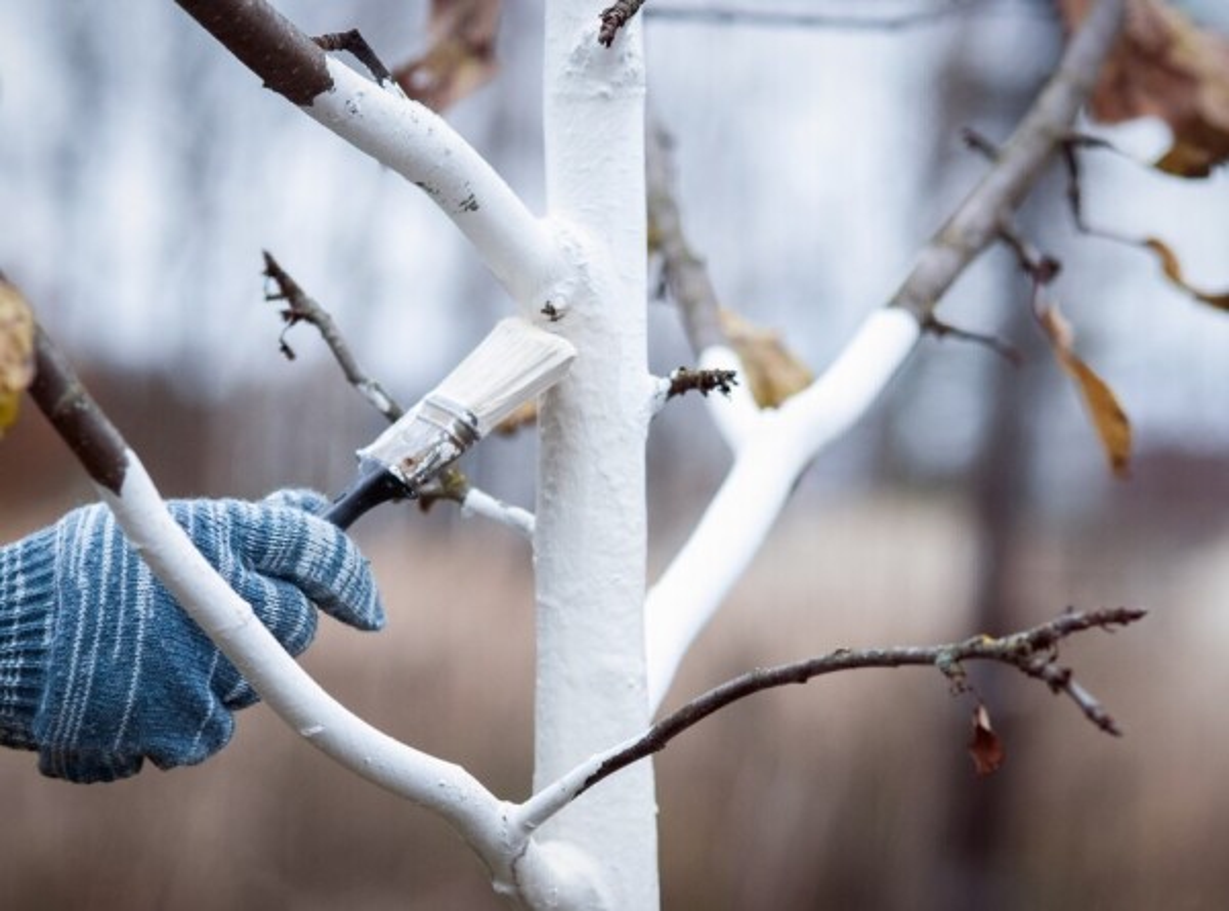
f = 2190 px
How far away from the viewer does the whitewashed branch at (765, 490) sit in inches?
Estimated at 43.0 inches.
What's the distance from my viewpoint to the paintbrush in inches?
I'd say 34.4 inches.
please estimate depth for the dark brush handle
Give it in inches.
Maybe 34.3 inches.
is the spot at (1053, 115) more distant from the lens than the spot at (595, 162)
yes
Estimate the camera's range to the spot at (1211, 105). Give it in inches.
The depth is 50.9 inches.
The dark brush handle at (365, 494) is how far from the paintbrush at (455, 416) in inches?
It comes to 1.9 inches.
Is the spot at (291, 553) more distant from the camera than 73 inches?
no
